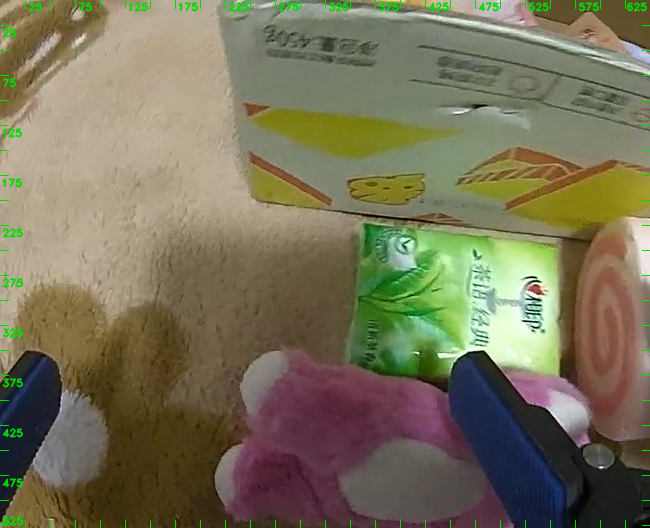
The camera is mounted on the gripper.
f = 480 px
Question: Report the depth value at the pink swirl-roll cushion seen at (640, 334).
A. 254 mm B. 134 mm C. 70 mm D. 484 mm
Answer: B

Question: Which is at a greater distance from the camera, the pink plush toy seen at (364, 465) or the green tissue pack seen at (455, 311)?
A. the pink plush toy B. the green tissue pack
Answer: B

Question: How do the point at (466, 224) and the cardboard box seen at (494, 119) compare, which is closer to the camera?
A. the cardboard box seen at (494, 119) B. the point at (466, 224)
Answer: A

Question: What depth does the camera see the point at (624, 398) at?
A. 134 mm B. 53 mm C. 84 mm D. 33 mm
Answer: A

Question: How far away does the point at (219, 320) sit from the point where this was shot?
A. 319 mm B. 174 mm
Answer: B

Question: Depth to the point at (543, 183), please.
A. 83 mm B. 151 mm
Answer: B

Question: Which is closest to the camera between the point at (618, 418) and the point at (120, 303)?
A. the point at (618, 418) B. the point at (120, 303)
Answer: A

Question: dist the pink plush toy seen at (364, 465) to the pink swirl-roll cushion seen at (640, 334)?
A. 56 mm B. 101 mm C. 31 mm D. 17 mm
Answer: B

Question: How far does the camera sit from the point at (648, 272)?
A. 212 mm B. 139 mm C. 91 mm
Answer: B

